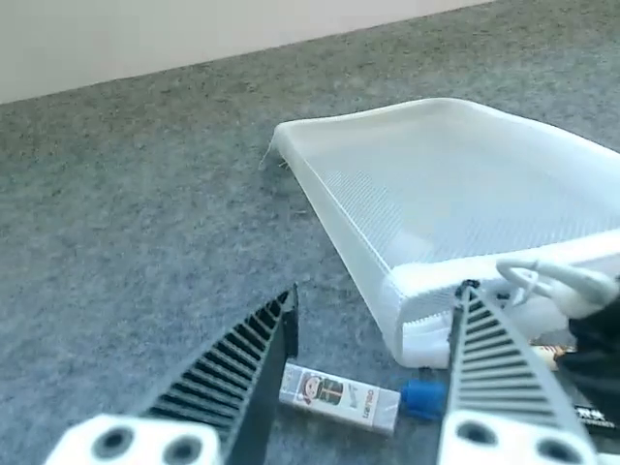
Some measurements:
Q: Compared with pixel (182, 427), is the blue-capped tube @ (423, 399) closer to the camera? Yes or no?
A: No
